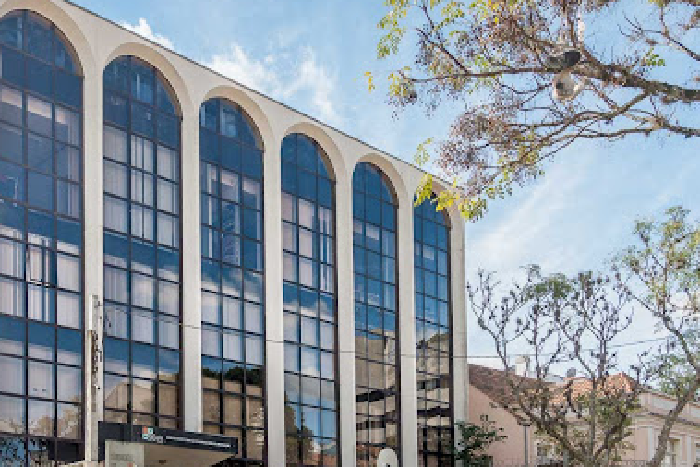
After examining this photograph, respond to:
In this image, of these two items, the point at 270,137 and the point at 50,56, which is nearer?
the point at 50,56

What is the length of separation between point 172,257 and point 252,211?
3592 mm

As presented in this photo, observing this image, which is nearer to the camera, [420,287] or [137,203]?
[137,203]

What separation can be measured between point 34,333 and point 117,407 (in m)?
2.84

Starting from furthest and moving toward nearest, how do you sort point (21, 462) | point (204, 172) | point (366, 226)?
point (366, 226), point (204, 172), point (21, 462)

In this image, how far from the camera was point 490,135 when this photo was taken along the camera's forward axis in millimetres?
11791

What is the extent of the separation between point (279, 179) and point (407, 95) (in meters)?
21.8

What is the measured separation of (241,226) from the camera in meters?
32.2

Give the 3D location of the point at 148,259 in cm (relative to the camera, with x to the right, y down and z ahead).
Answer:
(-511, 65, 2916)

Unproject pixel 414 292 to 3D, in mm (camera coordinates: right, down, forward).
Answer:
(2112, 1944, 38240)

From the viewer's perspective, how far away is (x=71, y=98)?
2798 centimetres

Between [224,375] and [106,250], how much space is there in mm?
5001

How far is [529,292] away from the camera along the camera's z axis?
24980 millimetres

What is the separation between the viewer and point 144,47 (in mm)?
29987

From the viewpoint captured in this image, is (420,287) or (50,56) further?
(420,287)

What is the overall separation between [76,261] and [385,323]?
12.5 m

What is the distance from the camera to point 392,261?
1487 inches

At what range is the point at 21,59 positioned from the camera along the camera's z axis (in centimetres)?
2702

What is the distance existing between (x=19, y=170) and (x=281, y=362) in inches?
382

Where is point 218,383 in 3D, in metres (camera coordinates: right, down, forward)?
(-3.47, 3.96, 30.41)

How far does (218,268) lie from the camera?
31.2 m

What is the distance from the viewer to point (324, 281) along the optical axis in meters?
34.8

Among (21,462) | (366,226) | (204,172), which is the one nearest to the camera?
(21,462)
